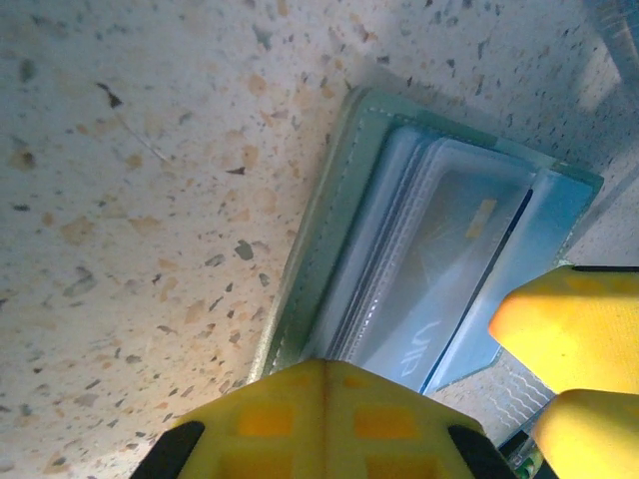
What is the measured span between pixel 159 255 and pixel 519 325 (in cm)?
11.0

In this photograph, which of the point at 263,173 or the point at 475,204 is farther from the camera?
the point at 475,204

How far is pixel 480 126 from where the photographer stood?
102 mm

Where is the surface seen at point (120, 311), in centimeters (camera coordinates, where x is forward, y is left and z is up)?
(6.4, 3.3, -1.2)

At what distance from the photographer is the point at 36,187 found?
4.8cm

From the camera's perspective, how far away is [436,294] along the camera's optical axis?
114 mm

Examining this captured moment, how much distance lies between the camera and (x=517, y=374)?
286 mm

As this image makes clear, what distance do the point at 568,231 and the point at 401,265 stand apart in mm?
114

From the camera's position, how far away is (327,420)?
6.4 centimetres

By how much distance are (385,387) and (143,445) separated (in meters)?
0.05

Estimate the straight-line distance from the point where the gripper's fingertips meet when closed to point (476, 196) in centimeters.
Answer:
6.1

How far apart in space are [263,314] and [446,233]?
5.1cm

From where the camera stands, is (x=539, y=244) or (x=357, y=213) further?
(x=539, y=244)

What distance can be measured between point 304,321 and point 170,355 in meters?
0.03

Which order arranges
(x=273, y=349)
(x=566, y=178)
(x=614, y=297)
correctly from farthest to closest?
(x=566, y=178)
(x=614, y=297)
(x=273, y=349)

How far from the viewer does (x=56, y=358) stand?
6.1cm

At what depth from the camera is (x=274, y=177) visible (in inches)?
2.75

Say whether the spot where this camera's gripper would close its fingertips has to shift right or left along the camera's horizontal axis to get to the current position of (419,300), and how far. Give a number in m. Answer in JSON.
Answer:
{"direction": "right", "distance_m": 0.027}

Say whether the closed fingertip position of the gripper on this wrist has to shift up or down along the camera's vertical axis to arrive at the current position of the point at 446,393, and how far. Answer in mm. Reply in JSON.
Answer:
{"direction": "down", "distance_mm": 45}

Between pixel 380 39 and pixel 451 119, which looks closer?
pixel 380 39

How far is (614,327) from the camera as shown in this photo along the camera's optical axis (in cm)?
11.6

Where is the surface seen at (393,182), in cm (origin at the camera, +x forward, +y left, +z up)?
(8.0, -1.5, 1.2)

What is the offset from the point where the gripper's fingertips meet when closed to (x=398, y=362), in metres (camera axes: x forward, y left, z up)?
(0.026, -0.023, -0.004)

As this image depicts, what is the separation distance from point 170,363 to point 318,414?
0.102 feet

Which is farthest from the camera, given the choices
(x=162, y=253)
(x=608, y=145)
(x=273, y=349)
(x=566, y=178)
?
(x=608, y=145)

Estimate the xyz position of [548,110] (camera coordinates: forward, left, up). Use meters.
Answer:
(0.121, -0.072, 0.040)

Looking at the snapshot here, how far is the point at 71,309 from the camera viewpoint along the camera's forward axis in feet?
0.19
